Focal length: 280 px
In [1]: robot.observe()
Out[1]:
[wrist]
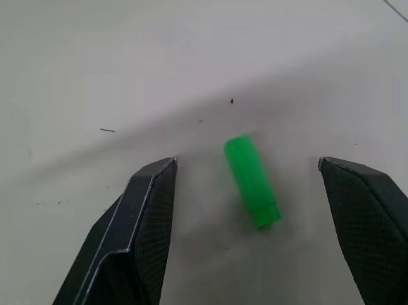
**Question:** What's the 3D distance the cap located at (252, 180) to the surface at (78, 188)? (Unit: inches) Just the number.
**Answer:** 2.6

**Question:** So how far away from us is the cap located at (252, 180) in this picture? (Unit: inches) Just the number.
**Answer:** 3.8

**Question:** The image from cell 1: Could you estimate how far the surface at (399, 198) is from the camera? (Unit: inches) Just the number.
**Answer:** 2.5

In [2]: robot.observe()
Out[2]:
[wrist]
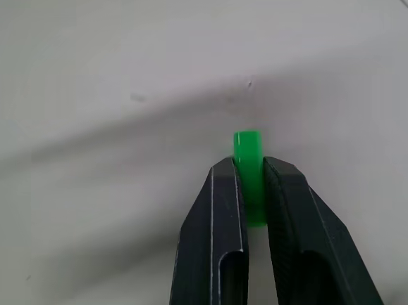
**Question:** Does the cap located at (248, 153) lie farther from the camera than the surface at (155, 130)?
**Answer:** no

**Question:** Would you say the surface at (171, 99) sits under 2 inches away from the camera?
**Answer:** no

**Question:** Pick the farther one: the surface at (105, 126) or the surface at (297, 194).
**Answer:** surface at (105, 126)

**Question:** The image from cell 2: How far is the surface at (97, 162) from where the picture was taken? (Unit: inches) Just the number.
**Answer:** 4.2

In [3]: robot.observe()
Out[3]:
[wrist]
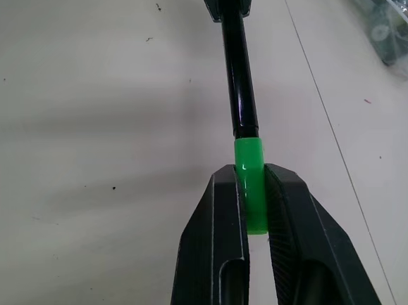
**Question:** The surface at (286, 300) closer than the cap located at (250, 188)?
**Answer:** yes

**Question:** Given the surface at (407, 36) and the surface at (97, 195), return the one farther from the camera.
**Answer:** surface at (407, 36)

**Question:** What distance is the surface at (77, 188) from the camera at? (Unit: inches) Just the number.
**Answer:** 6.4

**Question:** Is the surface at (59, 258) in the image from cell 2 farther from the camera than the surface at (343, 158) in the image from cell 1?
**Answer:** no

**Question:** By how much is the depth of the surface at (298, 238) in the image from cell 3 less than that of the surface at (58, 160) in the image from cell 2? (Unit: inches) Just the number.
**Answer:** 1.7

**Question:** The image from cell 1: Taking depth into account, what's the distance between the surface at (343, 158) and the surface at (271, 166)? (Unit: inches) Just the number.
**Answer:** 1.2

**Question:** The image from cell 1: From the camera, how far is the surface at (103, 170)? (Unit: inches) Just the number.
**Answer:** 4.4

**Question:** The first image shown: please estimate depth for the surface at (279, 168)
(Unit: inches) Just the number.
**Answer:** 4.4

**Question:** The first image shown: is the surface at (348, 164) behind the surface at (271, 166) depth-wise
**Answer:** no

